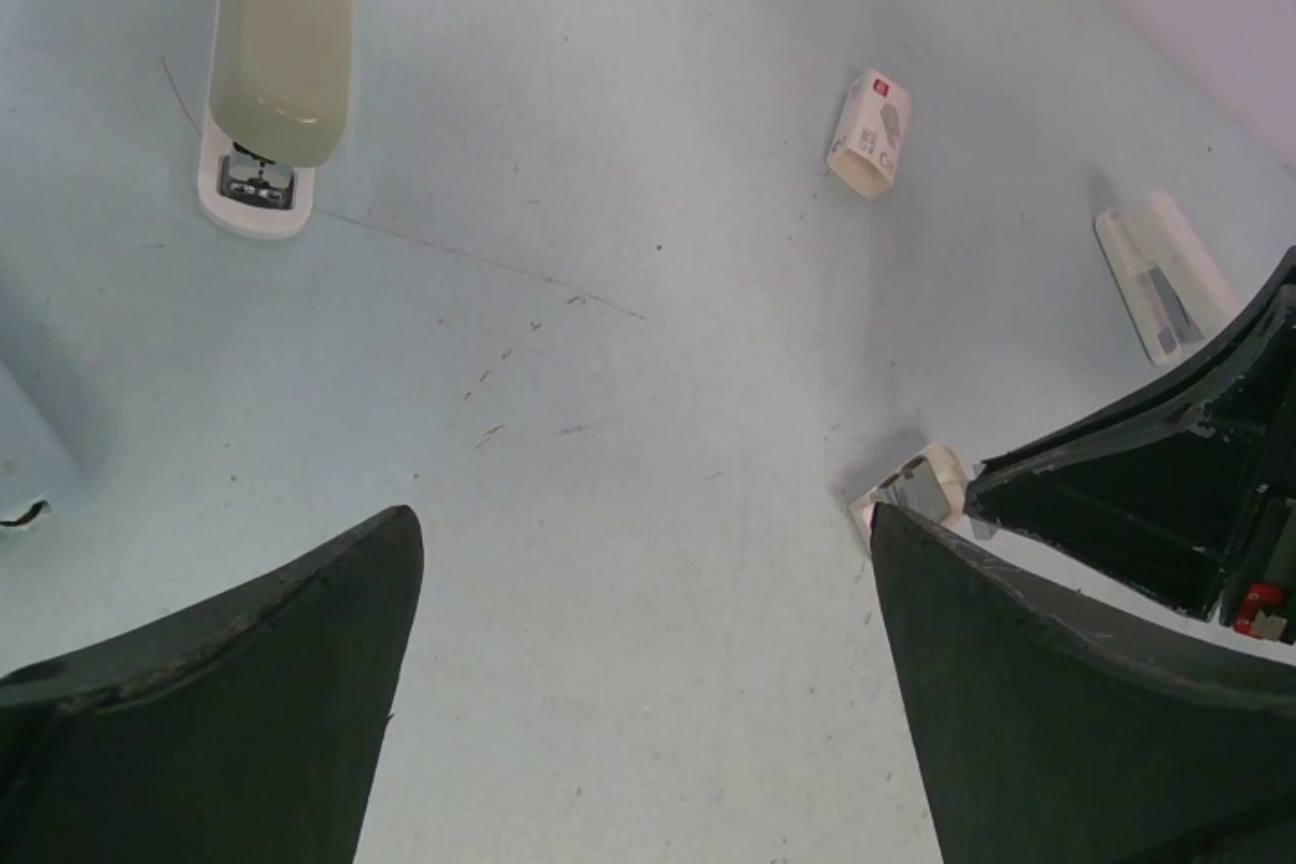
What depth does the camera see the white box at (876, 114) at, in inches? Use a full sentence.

The depth of the white box at (876, 114) is 14 in.

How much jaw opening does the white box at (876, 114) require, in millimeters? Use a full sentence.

The true width of the white box at (876, 114) is 32 mm.

